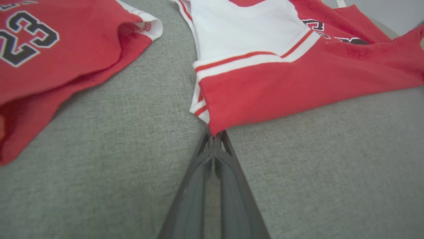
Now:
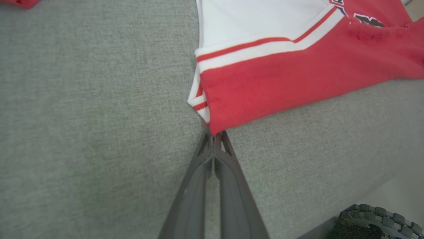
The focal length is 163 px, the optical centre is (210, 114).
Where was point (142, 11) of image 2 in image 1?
[149, 150]
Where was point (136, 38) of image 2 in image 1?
[140, 195]
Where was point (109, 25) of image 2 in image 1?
[107, 179]
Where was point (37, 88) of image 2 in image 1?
out of view
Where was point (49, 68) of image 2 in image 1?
out of view
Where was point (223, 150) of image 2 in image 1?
on the gripper
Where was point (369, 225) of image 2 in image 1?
out of view
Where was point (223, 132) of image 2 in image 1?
on the gripper
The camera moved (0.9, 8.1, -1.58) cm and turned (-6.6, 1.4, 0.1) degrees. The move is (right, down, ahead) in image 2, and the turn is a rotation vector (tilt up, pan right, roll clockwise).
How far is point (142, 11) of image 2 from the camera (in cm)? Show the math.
Same point in image 1: (149, 150)
Lens distortion: small
With the camera's turn undone = (149, 150) rotated by (6.6, -1.4, -0.1) degrees = (146, 131)
Parallax in y = 131 - 11 = 120 px
Pixels from centre = 131 - 114 = 17 px
Depth = (focal length * move down - pixels from centre * move ahead) / parallax = (163 * 8.1 - 17 * (-1.58)) / 120 = (1320.3 - (-26.86)) / 120 = 1347.16 / 120 = 11.2 cm
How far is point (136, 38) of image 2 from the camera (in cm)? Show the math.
Same point in image 1: (140, 195)
Lens distortion: small
With the camera's turn undone = (140, 195) rotated by (6.6, -1.4, -0.1) degrees = (139, 174)
Parallax in y = 174 - 38 = 136 px
Pixels from centre = 174 - 114 = 60 px
Depth = (focal length * move down - pixels from centre * move ahead) / parallax = (163 * 8.1 - 60 * (-1.58)) / 136 = (1320.3 - (-94.8)) / 136 = 1415.1 / 136 = 10.4 cm
